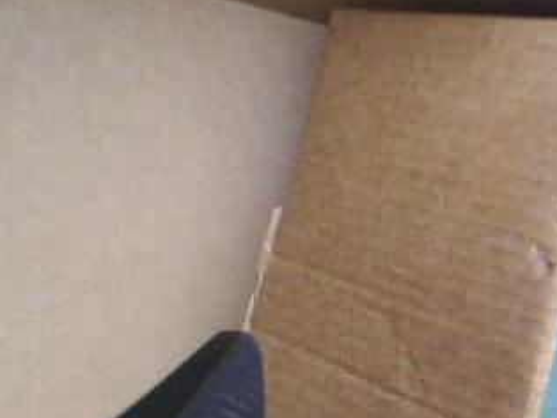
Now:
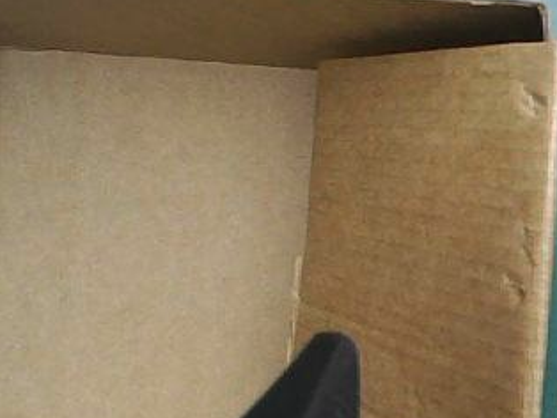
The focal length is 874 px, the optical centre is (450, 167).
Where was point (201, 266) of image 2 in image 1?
[143, 204]
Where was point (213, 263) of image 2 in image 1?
[157, 202]
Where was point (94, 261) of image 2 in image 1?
[20, 180]
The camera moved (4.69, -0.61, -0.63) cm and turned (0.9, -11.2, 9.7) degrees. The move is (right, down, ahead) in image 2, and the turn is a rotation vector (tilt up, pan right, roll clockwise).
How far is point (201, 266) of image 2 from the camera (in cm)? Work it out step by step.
In image 1: (143, 204)
Lens distortion: small
Corrected for the turn = (143, 204) rotated by (-0.9, 11.2, -9.7) degrees = (335, 251)
Parallax in x = 335 - 201 = 134 px
Pixels from centre = 335 - 450 = -115 px
Depth = (focal length * move right - pixels from centre * move ahead) / parallax = (874 * 4.69 - (-115) * (-0.63)) / 134 = (4099.06 - 72.45) / 134 = 4026.61 / 134 = 30.0 cm
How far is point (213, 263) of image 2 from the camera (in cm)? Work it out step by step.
In image 1: (157, 202)
Lens distortion: small
Corrected for the turn = (157, 202) rotated by (-0.9, 11.2, -9.7) degrees = (347, 247)
Parallax in x = 347 - 213 = 134 px
Pixels from centre = 347 - 450 = -103 px
Depth = (focal length * move right - pixels from centre * move ahead) / parallax = (874 * 4.69 - (-103) * (-0.63)) / 134 = (4099.06 - 64.89) / 134 = 4034.17 / 134 = 30.1 cm
